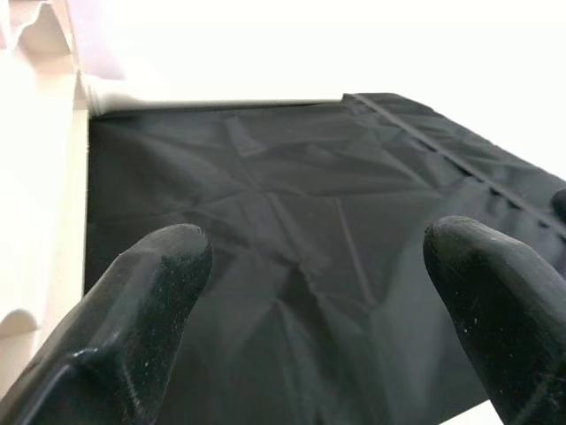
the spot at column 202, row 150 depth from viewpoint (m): 0.407
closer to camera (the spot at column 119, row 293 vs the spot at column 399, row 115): spot at column 119, row 293
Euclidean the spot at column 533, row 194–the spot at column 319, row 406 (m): 0.329
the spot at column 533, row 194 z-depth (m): 0.380
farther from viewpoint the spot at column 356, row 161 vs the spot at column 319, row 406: spot at column 356, row 161
